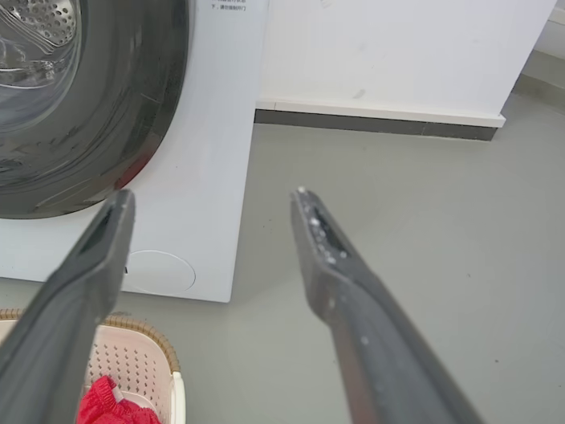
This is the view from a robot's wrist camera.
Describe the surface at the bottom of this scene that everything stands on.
It is a smooth, plain grey floor.
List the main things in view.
Washing machine, basket, red fabric, white wall or panel, floor, gripper fingers
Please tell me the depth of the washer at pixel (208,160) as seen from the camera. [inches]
17.6
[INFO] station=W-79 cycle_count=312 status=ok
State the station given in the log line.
W-79
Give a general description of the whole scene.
A white front-loading washing machine with a dark round door stands on a grey floor next to a white wall or panel. In front of it is a light-coloured basket with something red inside. Two grey gripper fingers reach in from the bottom of the view.
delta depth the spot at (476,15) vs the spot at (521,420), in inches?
11.4
